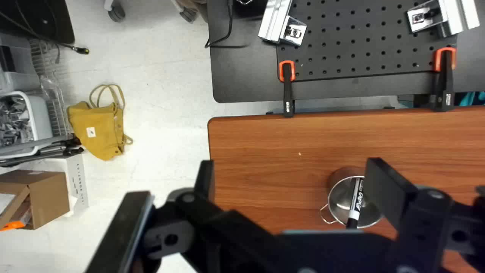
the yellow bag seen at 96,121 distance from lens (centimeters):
150.3
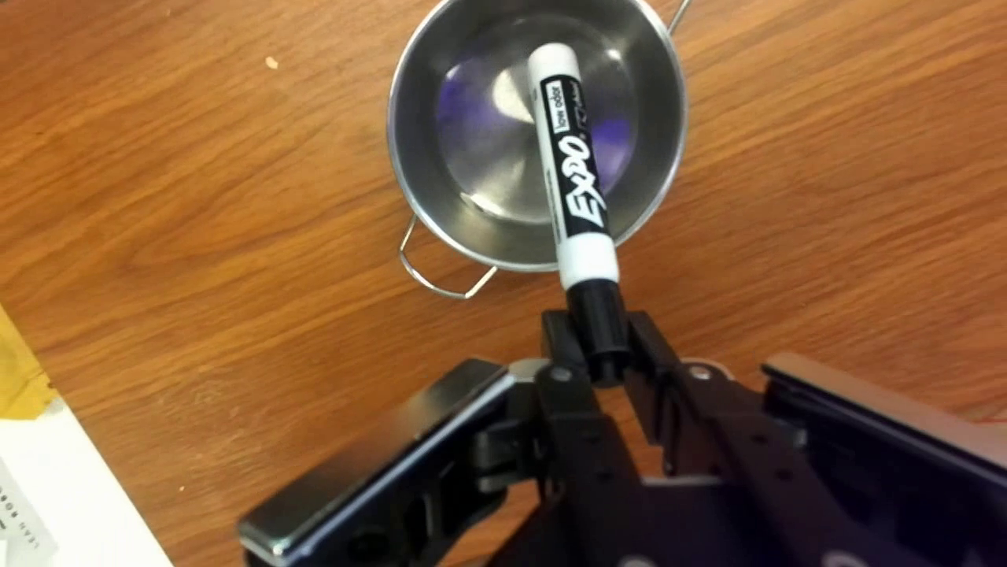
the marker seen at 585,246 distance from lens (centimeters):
16.7
